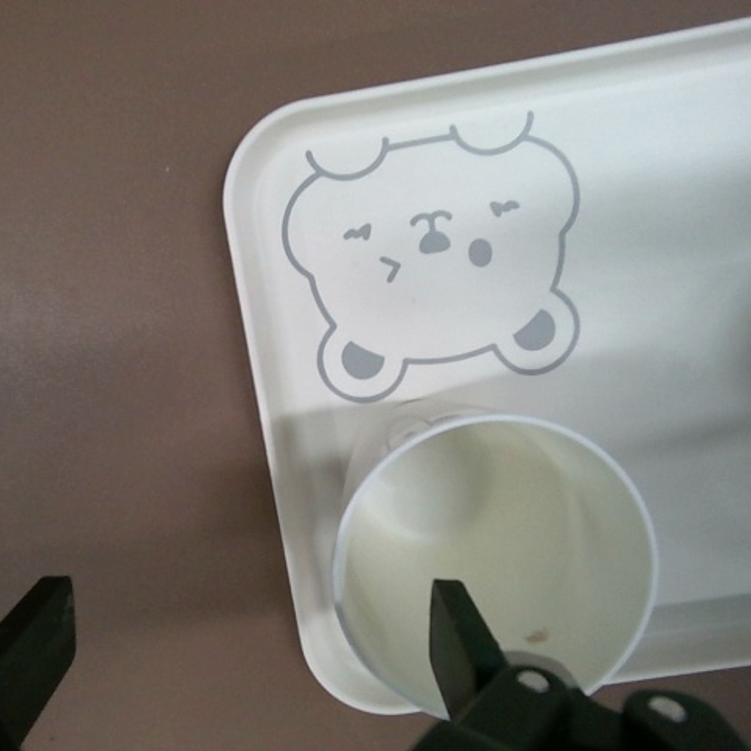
Prompt: Would telling the robot to swing its gripper rightward in the camera frame send it toward it or away from it, with respect to the cup at column 498, row 501?
A: away from it B: toward it
Response: B

Prompt: Which way must the camera pan, right or left, for the cup at column 498, row 501 to leave the frame without ever passing the middle?
A: left B: right
Response: A

